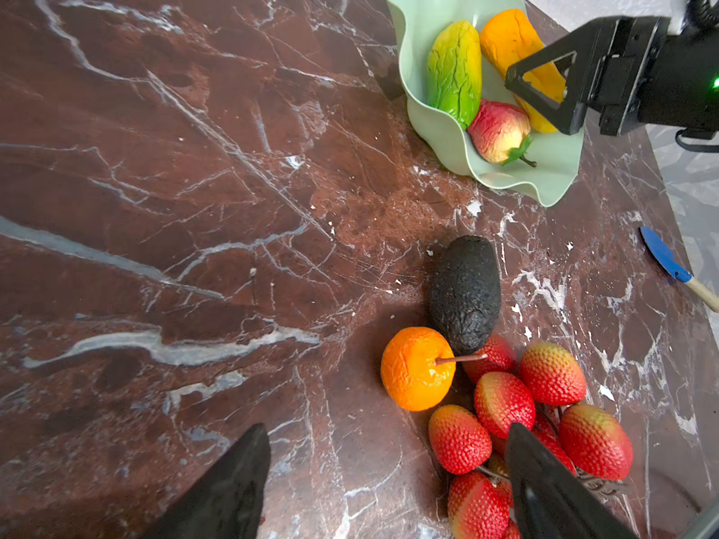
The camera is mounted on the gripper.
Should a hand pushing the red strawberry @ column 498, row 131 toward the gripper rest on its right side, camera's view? Yes.
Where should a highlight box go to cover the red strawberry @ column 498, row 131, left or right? Right.
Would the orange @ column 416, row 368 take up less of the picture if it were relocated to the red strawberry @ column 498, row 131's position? Yes.
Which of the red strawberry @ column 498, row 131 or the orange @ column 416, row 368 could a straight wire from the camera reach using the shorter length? The orange.
